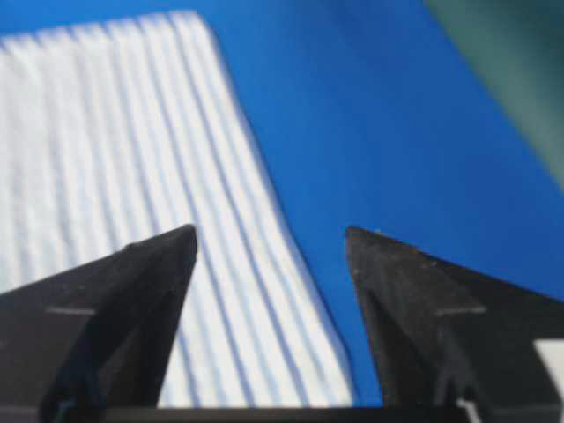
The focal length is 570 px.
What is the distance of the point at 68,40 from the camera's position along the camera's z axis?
0.469 m

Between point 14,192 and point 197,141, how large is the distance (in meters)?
0.126

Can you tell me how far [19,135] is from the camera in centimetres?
39.9

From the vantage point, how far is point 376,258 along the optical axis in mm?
121

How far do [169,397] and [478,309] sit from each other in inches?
9.67

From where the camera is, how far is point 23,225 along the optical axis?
1.160ft

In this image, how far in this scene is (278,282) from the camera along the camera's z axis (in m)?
0.347

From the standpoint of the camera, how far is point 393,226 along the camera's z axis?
0.372m

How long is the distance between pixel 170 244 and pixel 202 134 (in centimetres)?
29.5

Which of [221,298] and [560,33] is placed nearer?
[221,298]

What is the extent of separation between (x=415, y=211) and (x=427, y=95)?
0.119 metres

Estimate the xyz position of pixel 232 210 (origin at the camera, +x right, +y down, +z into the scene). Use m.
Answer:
(-0.030, -0.006, 0.377)

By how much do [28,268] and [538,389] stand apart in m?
0.320

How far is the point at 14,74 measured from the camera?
0.440 meters

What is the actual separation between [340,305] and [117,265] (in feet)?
0.783

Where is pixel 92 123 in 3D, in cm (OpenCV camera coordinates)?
(-13.4, -6.9, 41.3)

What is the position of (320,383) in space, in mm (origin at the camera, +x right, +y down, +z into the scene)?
(23, 89, 310)

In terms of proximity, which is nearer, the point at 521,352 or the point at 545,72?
the point at 521,352

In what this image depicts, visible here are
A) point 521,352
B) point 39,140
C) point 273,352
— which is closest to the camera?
point 521,352

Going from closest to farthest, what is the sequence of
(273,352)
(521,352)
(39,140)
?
(521,352) → (273,352) → (39,140)

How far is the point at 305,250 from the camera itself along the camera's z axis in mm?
359

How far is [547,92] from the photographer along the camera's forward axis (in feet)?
1.449
